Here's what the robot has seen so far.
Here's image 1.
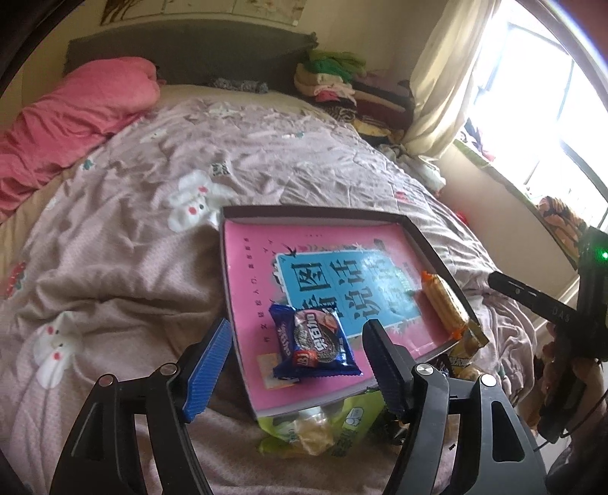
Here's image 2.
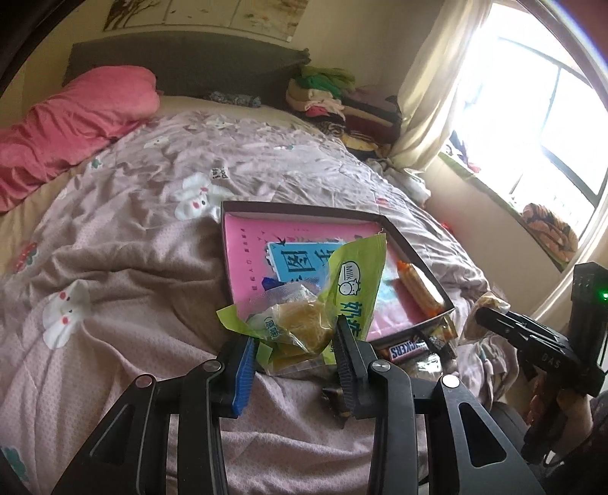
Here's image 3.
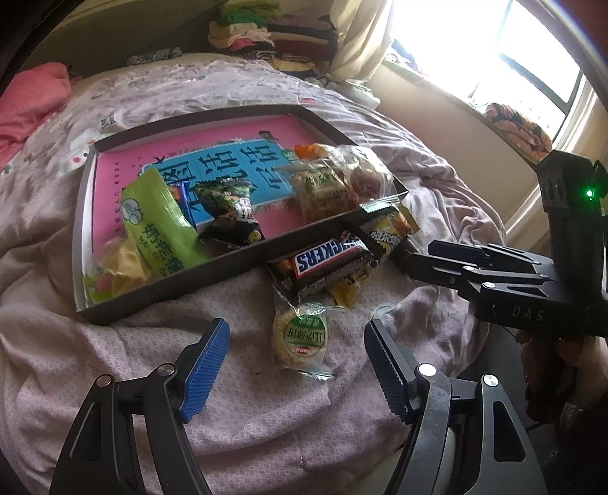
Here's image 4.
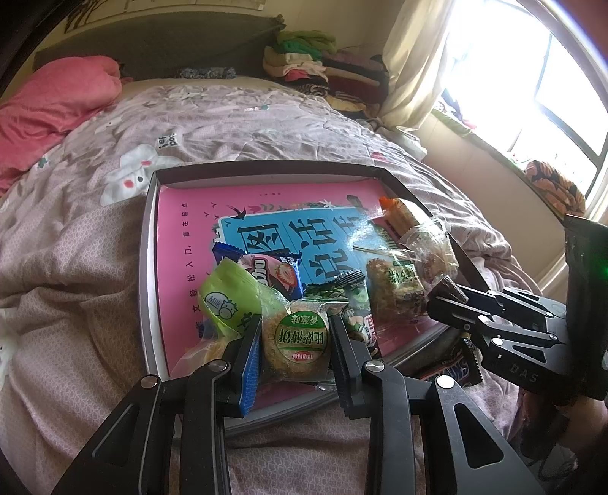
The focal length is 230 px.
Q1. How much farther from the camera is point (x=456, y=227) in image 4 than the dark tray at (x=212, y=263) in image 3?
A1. 15.6 cm.

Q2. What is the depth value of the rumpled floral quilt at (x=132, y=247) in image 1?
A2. Approx. 20.4 cm.

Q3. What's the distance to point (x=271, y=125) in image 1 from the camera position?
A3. Approx. 65.8 cm.

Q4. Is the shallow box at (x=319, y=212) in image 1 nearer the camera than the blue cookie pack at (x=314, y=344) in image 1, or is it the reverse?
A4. The blue cookie pack.

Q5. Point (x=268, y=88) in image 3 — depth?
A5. Approx. 48.7 cm.

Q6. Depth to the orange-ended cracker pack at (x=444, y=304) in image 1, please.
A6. Approx. 26.1 cm.

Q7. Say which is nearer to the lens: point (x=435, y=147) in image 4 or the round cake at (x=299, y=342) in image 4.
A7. The round cake at (x=299, y=342) in image 4.

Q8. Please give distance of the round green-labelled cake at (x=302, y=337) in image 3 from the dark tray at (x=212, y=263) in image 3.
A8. Approx. 6.7 cm.

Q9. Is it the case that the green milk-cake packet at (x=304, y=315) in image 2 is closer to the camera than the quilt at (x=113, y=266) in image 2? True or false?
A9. True.

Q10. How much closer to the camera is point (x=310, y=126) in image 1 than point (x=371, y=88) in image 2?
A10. 108.2 cm.

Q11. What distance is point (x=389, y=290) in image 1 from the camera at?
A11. Approx. 28.5 cm.

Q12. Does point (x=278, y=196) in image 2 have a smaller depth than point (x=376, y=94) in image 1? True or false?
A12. True.

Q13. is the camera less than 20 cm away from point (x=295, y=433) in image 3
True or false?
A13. True.

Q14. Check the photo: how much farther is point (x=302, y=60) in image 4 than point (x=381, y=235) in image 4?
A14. Approx. 95.3 cm.

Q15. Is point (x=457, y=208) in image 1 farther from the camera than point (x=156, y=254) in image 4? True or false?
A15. True.

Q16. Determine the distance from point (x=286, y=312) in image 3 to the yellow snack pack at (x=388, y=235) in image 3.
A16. Approx. 11.2 cm.

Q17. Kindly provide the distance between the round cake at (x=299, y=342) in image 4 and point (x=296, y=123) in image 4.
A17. Approx. 57.1 cm.

